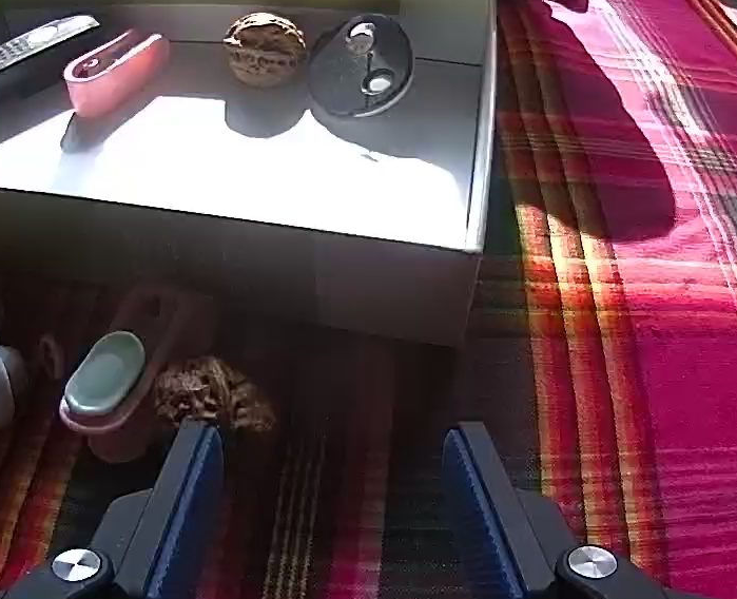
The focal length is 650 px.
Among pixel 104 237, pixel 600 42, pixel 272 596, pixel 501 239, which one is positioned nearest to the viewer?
pixel 272 596

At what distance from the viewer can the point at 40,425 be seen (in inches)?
5.89

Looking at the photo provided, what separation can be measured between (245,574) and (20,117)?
0.205 metres

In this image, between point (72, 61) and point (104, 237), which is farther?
point (72, 61)

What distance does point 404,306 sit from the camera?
15.5cm

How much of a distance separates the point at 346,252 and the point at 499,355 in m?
0.051

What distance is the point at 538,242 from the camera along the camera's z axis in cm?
19.2

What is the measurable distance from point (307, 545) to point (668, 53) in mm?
279

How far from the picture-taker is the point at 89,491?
13.9cm

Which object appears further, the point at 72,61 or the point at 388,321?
the point at 72,61

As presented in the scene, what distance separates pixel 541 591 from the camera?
0.074 m

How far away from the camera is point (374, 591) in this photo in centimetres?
12.8

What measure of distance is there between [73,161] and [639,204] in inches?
7.85

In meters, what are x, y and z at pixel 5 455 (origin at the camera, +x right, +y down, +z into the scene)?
(-0.091, 0.041, 0.143)

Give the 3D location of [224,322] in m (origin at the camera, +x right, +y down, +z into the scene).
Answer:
(-0.039, 0.006, 0.172)

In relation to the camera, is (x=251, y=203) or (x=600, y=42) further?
(x=600, y=42)

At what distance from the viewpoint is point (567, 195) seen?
206mm

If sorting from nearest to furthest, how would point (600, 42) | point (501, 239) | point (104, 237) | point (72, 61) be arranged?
point (104, 237)
point (501, 239)
point (72, 61)
point (600, 42)

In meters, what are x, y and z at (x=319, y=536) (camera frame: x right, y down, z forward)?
(-0.010, 0.052, 0.135)

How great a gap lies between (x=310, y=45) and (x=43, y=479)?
7.85 inches

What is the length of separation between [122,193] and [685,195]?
0.194 metres

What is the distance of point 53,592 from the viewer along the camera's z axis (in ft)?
0.228

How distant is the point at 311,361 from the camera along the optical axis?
0.165 metres
